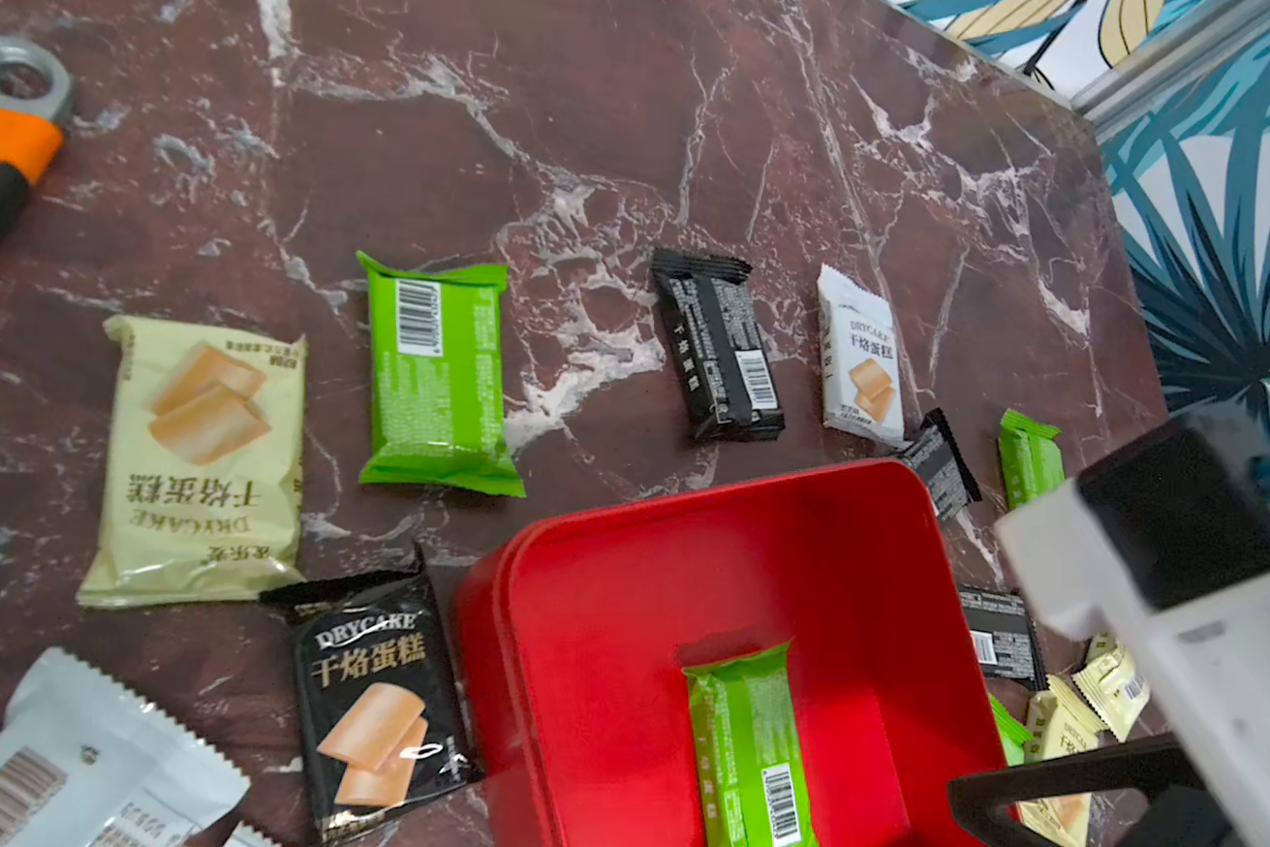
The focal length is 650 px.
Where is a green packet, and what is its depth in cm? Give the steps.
Location: (439, 440)
Edge pixels: (440, 274), (442, 484)
Apparent span = √((442 − 440)² + (484 − 274)²) = 210 px
Real span ≈ 7.0 cm
Depth = focal length × real span ÷ apparent span = 650 × 7.0 ÷ 210 = 21.7 cm
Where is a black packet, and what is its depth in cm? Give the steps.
Location: (724, 367)
Edge pixels: (697, 253), (739, 438)
Apparent span = √((739 − 697)² + (438 − 253)²) = 190 px
Real span ≈ 8.3 cm
Depth = focal length × real span ÷ apparent span = 650 × 8.3 ÷ 190 = 28.4 cm
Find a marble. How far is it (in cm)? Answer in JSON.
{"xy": [536, 105], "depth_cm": 28.3}
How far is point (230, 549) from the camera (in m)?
0.18
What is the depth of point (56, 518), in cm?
17.6
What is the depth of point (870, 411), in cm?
32.7
